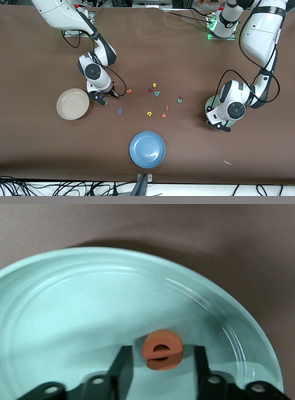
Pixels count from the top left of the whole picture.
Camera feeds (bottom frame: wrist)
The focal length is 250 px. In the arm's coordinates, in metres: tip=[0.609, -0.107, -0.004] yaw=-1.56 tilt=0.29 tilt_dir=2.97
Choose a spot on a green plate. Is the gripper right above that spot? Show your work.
Green plate: at (48, 302)
Going straight down, the gripper lands at: (162, 359)
Error right in the picture ≈ -0.067 m
Error up in the picture ≈ 0.046 m
Picture right, in the arm's axes = (cos(yaw), sin(yaw)) = (cos(-1.56), sin(-1.56)) = (0.011, -1.000)
Picture up, in the arm's axes = (-sin(yaw), cos(yaw)) = (1.000, 0.011)
Move = error right × picture right + error up × picture up = -0.067 × (0.011, -1.000) + 0.046 × (1.000, 0.011) = (0.045, 0.068) m
Target = tip + move = (0.609, -0.107) + (0.045, 0.068) = (0.654, -0.039) m
Length of the move = √(0.045² + 0.068²) = 0.082 m
Lined up (within 0.02 m)? 0.082 ≥ 0.02, so no
